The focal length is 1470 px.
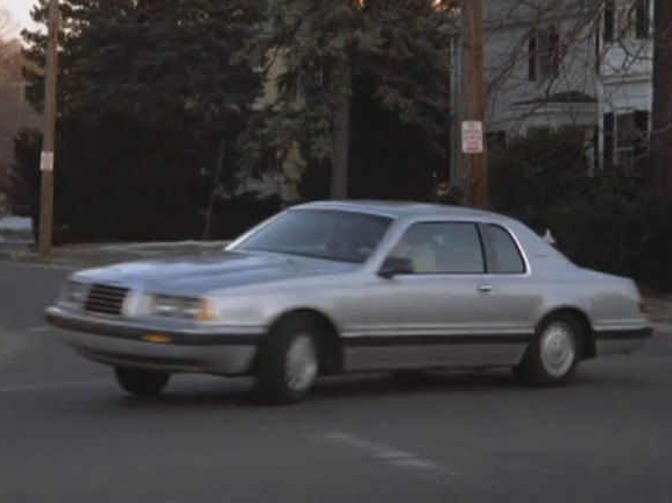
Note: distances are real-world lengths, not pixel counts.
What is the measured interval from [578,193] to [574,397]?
61.9ft

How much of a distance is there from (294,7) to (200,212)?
9.06m

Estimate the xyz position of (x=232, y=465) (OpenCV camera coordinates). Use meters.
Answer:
(-0.61, 1.27, 8.73)

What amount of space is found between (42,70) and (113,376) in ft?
139

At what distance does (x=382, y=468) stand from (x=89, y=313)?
118 inches

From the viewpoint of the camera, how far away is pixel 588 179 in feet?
105

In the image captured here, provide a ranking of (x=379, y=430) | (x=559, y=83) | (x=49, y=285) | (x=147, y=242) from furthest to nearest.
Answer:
(x=147, y=242) → (x=559, y=83) → (x=49, y=285) → (x=379, y=430)

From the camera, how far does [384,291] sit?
1136 cm

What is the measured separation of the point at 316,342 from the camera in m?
11.1

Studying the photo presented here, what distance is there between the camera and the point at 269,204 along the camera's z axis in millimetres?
48575

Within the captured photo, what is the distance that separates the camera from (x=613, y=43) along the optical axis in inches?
1124

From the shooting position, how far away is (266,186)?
181 ft

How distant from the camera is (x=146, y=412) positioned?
35.0 feet

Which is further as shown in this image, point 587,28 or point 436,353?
point 587,28

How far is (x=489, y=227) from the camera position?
12.5 m

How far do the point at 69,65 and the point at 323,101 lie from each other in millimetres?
10834

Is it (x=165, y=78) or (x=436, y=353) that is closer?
(x=436, y=353)

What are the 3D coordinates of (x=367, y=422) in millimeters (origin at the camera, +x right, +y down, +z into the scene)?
(223, 1212, 10477)

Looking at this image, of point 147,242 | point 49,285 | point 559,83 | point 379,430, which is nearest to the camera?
point 379,430

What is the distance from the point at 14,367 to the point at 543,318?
529 cm

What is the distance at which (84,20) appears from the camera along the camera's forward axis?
46420 millimetres

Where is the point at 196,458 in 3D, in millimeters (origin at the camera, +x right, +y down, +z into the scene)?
(-843, 1248, 8893)

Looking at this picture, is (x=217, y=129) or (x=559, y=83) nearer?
(x=559, y=83)
